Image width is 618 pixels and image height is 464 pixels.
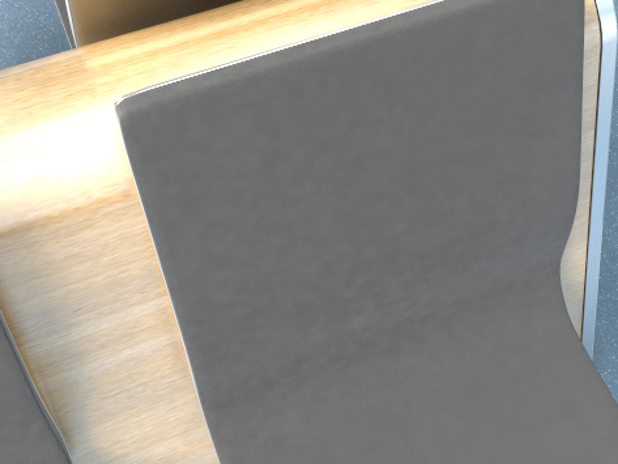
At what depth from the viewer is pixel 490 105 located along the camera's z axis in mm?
1221

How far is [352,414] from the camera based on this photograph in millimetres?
1482

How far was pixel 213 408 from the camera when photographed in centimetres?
144

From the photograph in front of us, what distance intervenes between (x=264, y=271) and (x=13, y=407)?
0.96 feet

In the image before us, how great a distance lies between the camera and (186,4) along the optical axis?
4.64ft

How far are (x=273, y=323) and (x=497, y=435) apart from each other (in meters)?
0.34

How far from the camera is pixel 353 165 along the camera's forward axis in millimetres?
1208

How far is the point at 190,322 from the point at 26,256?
18cm

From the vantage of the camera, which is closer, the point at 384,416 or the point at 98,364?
the point at 98,364

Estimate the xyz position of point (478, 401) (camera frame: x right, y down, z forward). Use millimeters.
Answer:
(218, 218, 1488)

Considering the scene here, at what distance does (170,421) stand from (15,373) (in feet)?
0.99

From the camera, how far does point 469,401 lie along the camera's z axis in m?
1.49

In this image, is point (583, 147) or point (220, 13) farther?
point (583, 147)

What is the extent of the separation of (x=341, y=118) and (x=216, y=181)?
0.46 feet

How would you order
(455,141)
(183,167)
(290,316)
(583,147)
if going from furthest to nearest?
(583,147)
(290,316)
(455,141)
(183,167)

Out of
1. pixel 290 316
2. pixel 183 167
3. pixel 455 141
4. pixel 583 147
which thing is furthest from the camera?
pixel 583 147

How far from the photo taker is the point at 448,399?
1.49 metres

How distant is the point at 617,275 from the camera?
1.98 meters

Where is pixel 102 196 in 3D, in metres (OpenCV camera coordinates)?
(-0.21, -0.04, 1.21)

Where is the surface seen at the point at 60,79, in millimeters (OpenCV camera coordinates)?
(-254, -158, 1218)

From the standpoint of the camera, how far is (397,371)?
1495mm
